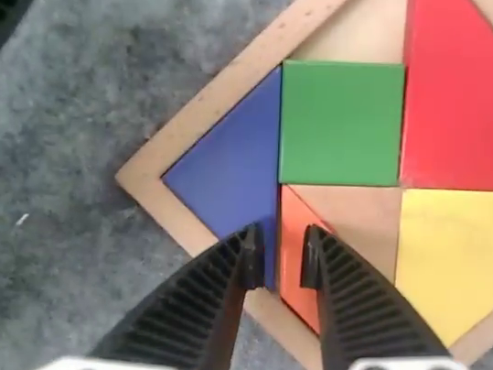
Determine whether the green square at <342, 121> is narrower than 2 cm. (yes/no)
no

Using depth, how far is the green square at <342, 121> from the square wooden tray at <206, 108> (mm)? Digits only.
41

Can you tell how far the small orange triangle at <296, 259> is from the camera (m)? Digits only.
0.129

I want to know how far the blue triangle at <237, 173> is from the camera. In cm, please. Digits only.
12.7

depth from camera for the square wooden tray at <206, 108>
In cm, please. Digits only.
12.3

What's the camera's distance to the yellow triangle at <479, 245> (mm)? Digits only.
129

